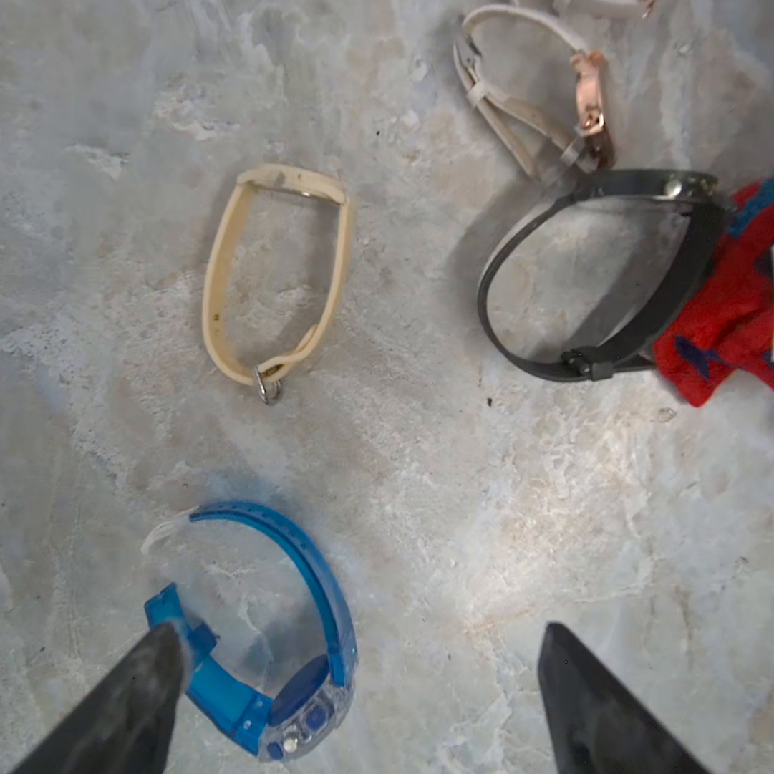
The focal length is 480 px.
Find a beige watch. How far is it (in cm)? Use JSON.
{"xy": [279, 177], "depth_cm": 15.3}
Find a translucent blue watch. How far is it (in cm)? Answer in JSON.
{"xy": [279, 727], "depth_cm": 16.7}
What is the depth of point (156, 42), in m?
0.183
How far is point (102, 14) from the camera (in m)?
0.184
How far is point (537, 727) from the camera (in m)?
0.192
